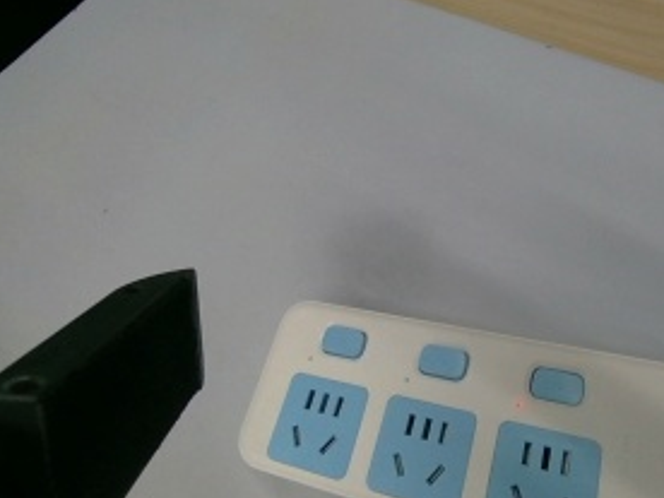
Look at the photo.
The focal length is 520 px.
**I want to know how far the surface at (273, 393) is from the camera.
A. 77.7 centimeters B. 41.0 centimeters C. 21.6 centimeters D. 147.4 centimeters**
C.

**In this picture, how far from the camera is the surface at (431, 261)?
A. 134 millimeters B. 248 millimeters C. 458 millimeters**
B.

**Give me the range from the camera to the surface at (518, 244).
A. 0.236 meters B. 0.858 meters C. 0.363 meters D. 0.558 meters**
A.

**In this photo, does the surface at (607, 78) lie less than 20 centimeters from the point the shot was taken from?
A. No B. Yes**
A.

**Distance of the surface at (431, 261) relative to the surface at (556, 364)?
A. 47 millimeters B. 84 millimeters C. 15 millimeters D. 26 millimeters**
B.

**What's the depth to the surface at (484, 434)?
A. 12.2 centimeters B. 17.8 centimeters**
B.

